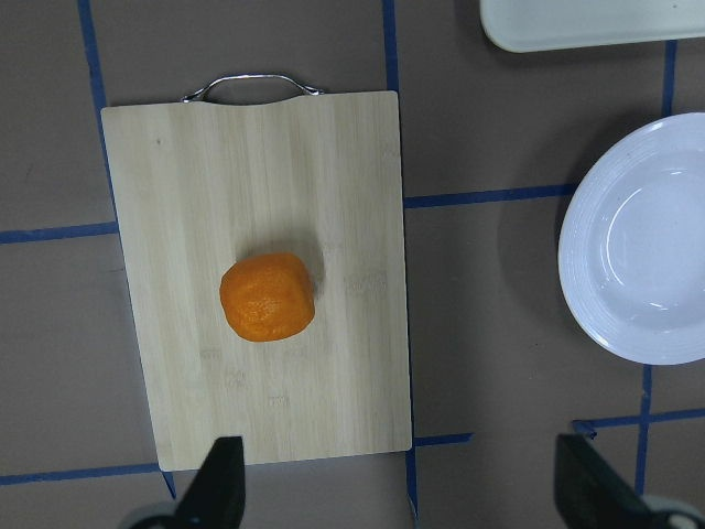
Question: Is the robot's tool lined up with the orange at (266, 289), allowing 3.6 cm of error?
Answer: Nope

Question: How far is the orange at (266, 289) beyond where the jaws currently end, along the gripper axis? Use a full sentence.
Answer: The gripper's remaining advance to be level with the orange at (266, 289) is 23.0 cm.

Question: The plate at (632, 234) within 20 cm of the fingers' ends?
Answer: Nope

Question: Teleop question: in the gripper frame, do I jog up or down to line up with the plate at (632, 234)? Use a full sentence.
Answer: In the gripper frame, the vertical direction toward the plate at (632, 234) is up.

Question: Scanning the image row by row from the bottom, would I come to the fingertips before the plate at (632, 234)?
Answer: Yep.

